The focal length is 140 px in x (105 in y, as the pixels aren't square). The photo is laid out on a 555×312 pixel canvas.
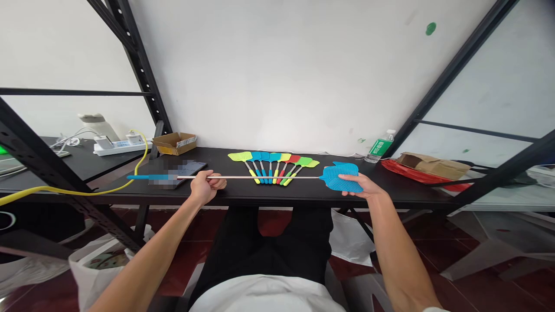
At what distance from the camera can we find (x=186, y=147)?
2.038 feet

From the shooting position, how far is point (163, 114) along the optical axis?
0.593 meters

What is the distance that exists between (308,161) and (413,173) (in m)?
0.442

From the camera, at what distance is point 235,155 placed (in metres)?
0.631

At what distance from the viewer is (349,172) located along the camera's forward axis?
1.279ft

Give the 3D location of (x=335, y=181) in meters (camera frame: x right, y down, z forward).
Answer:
(0.151, 0.090, 0.380)

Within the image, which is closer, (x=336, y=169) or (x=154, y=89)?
(x=336, y=169)

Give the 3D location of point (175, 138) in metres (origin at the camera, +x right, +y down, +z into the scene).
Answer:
(-0.485, -0.111, 0.642)

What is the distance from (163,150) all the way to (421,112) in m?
1.155

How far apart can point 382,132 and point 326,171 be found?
0.571 m

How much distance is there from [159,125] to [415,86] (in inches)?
43.49

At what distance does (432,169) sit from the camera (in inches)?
21.73

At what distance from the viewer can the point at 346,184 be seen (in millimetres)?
373

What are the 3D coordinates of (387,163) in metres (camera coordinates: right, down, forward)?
(0.529, 0.049, 0.678)

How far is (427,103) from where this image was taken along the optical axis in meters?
0.604

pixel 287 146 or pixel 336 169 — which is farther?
pixel 287 146

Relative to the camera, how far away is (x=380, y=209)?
1.123 feet

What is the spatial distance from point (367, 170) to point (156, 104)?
41.67 inches

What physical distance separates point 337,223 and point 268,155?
980mm

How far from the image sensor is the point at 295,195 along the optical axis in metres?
0.428
